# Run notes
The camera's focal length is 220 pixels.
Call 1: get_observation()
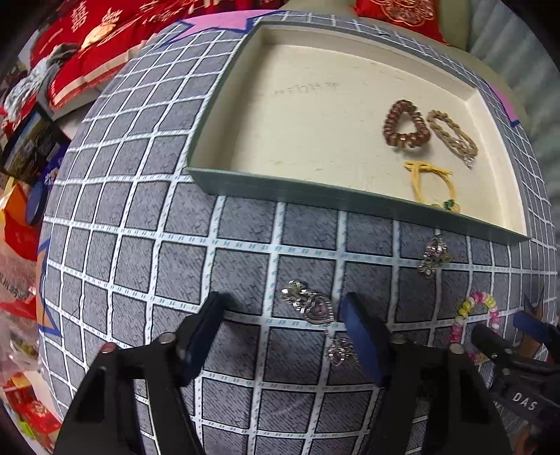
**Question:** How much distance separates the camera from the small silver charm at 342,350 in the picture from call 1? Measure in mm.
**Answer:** roughly 105 mm

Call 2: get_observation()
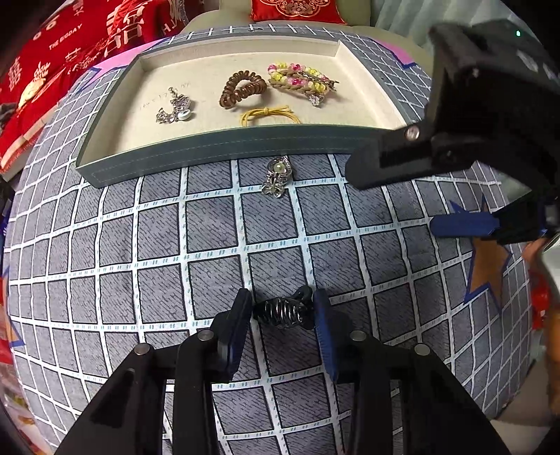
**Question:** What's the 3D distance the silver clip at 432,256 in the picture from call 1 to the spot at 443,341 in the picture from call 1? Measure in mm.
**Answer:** roughly 60 mm

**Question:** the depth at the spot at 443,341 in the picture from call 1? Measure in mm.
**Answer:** roughly 104 mm

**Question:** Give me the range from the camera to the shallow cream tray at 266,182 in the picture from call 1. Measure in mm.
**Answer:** roughly 98 mm

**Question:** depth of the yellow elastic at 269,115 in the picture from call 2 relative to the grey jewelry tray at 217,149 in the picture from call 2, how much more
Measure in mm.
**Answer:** roughly 33 mm

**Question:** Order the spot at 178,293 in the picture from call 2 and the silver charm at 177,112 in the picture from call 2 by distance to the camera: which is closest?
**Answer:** the spot at 178,293 in the picture from call 2

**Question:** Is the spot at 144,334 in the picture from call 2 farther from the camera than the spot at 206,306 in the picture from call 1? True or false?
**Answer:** true

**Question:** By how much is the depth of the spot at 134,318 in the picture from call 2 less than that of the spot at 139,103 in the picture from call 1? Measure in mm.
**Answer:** 31 mm

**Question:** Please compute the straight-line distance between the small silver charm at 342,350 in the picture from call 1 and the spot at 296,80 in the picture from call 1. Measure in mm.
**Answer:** roughly 197 mm

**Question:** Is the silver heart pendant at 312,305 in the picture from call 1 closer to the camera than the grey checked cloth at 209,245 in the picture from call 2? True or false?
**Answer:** true

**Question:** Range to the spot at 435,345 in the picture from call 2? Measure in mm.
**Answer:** roughly 132 mm

